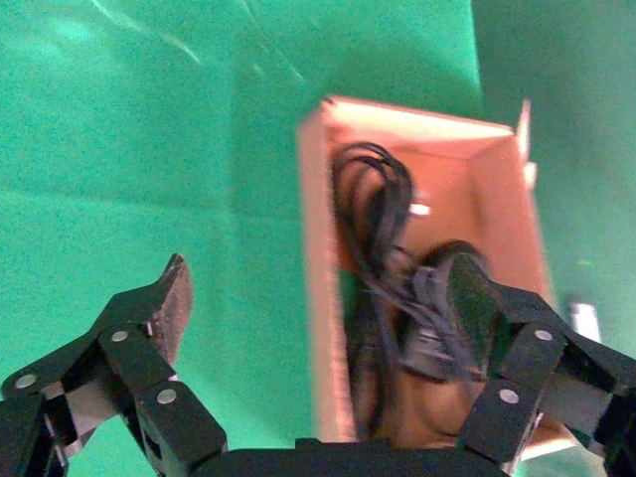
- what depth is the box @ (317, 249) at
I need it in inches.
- Approximately 11.6in
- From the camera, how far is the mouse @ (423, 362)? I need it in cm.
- Approximately 33.1cm
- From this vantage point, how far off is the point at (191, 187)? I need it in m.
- Approximately 0.291m
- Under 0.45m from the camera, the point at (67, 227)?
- Yes
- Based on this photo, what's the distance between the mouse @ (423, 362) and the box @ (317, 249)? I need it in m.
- Approximately 0.122m
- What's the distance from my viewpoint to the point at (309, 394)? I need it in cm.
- Approximately 29.3cm
